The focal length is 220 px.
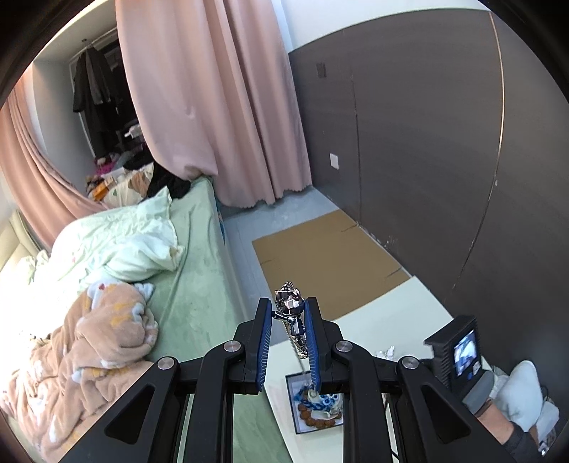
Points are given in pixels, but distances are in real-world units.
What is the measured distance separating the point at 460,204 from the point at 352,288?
2.092 feet

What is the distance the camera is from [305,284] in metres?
1.106

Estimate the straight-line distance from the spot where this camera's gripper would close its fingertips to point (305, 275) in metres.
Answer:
1.031

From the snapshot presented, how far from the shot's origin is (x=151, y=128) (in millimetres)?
977

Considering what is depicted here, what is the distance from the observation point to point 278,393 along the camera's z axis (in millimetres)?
358

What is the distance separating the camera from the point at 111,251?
2.062ft

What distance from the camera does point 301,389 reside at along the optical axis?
0.340 m

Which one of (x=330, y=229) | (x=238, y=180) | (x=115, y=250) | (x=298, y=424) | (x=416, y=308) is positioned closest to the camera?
(x=298, y=424)

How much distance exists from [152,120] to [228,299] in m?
1.172

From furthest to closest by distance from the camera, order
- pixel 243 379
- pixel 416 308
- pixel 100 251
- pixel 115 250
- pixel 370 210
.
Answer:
pixel 370 210 → pixel 100 251 → pixel 115 250 → pixel 416 308 → pixel 243 379

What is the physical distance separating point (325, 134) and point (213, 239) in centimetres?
99.4

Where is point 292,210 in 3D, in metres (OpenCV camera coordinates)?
(0.048, -0.284, 1.643)

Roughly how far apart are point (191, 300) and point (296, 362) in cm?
35.4

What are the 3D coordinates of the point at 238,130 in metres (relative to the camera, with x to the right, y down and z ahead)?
(-0.319, -0.787, 1.303)

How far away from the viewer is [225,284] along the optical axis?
24.81 inches

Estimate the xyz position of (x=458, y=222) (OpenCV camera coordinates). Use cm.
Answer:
(61.9, -9.0, 60.5)

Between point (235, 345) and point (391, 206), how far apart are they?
3.508 feet

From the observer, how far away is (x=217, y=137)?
128.8cm

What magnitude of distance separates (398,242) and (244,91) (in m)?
1.288

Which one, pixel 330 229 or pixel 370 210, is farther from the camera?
pixel 330 229

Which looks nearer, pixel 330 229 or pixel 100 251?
pixel 100 251

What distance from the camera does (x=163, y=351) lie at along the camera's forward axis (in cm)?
45.6

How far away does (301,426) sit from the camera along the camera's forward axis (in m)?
0.289

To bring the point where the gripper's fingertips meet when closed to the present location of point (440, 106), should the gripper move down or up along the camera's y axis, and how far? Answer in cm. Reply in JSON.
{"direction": "up", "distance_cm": 49.4}

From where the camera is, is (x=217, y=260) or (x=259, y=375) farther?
(x=217, y=260)

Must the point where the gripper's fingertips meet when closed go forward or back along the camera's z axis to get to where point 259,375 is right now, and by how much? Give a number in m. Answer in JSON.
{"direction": "back", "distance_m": 0.063}

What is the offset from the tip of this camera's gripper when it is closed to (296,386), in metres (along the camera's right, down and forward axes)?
(0.020, 0.223, 0.217)
